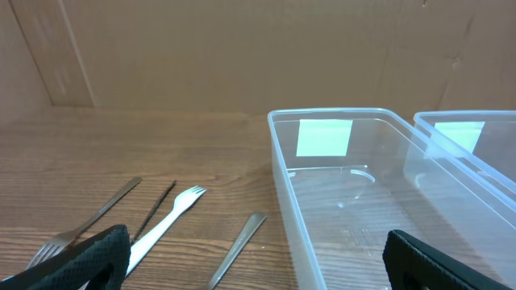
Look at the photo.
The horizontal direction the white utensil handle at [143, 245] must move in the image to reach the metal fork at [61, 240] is left.
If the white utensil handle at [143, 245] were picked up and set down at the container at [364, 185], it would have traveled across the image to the right.
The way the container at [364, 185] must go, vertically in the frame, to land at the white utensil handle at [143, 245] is down.
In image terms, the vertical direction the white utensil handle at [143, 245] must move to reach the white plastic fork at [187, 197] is up.
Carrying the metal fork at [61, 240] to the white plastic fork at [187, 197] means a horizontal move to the right in the frame.
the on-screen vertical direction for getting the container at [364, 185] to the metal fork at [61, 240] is down
